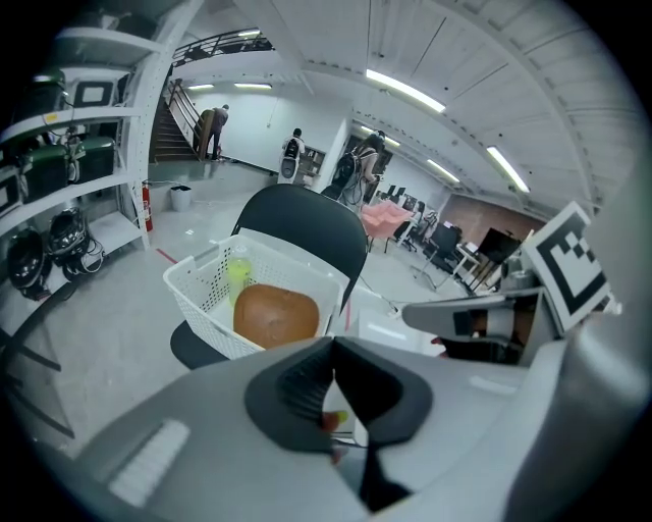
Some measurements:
[request] Which object lies further away from the lens, point [270, 131] or the basket at [194, 297]?
[reply] Point [270, 131].
[request] From where this photo was taken, how far away is point [266, 166]?
[reply] 3.70m.
[request] Which has more distance from the camera: point [223, 153] or point [204, 263]?
[reply] Point [223, 153].
[request] how far is it point [413, 224] to the basket at [194, 297]
[reply] 3.71m.
[request] distance camera point [413, 224]
[reply] 3.17m.
[request] Point [414, 168] — depth?
[reply] 4.73m.
[request] Estimate depth: point [275, 157].
[reply] 3.58m.
[request] Point [270, 131] from point [414, 168], distance?
[reply] 4.91m.
